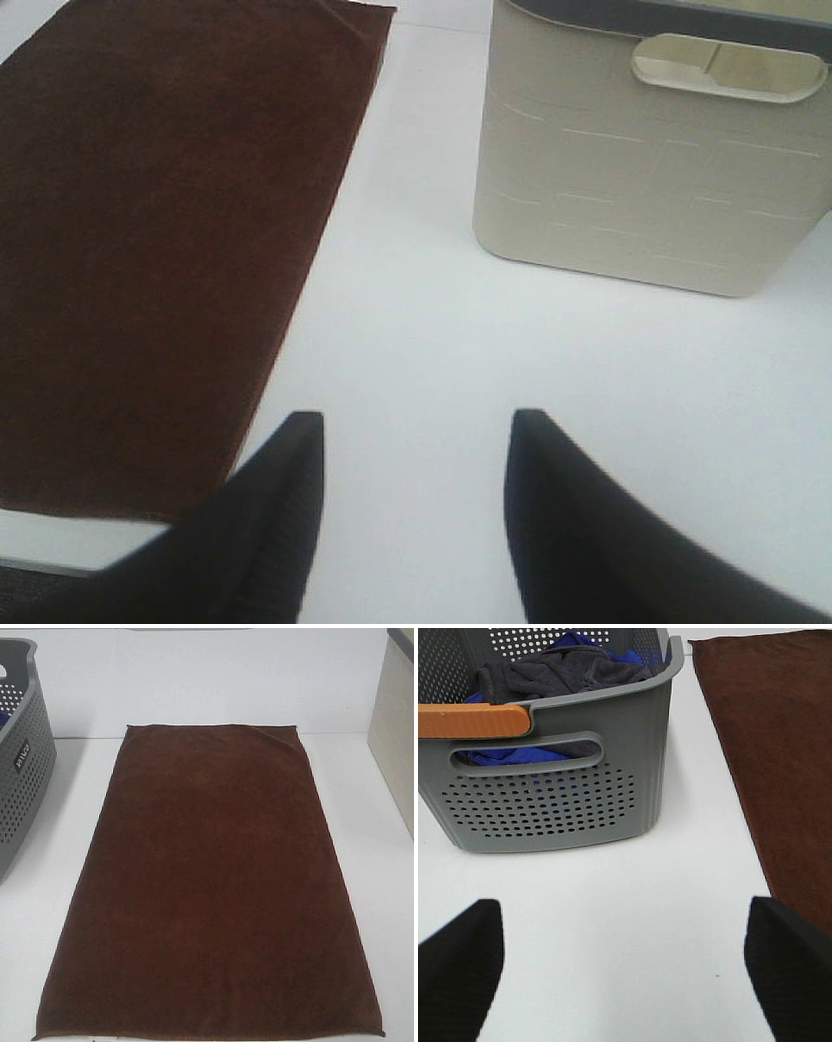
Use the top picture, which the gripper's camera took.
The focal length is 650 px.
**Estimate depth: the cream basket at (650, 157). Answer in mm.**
367

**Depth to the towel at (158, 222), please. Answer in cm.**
47.9

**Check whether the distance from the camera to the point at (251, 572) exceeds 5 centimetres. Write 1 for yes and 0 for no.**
1

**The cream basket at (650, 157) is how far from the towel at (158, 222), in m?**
0.340

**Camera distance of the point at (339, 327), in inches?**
17.0

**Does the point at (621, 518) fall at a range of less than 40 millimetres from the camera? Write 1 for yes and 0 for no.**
0

